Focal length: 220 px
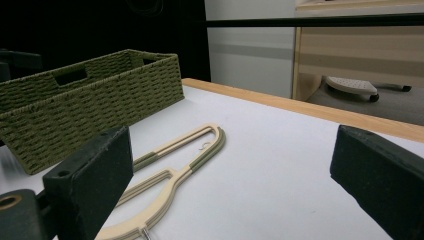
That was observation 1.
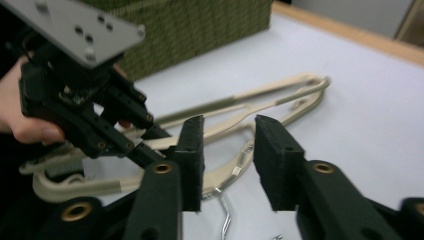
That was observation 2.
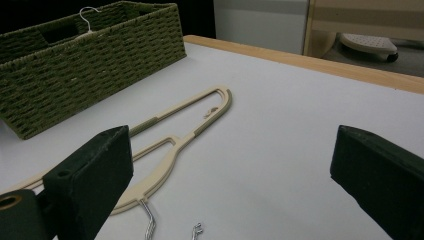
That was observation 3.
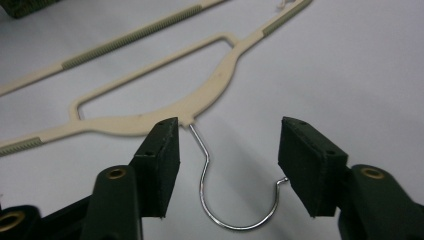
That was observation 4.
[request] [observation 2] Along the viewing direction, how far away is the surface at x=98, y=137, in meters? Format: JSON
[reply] {"answer_m": 0.174}
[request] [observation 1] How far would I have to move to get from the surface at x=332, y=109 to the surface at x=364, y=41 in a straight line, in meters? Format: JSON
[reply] {"answer_m": 0.973}
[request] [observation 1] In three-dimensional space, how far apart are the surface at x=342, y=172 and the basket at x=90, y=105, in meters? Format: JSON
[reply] {"answer_m": 0.452}
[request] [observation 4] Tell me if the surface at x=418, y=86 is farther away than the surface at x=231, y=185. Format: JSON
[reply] {"answer": true}
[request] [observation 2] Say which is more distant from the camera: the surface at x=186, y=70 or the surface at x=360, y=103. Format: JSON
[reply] {"answer": "surface at x=186, y=70"}
